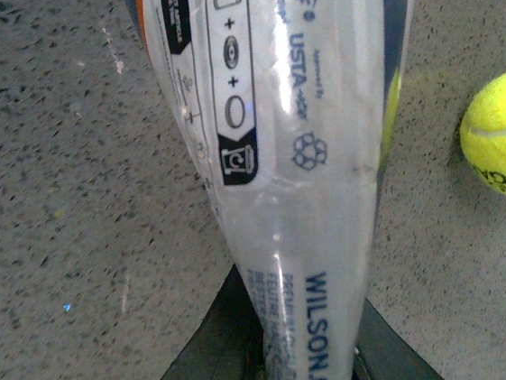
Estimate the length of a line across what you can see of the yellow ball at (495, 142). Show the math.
Physical size ≈ 5.7 cm
Edges: (495, 78), (495, 189)
Size in the image = 189 - 78 = 111 px
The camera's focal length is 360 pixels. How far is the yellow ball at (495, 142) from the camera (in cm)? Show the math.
Depth = focal length × physical size / size in the image = 360 × 5.7 / 111 = 18.5 cm
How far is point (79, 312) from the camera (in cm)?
13.8
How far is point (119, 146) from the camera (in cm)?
13.5
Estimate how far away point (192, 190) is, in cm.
15.0
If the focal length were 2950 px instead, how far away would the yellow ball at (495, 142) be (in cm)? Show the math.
Depth = focal length × physical size / size in the image = 2950 × 5.7 / 111 = 151.5 cm
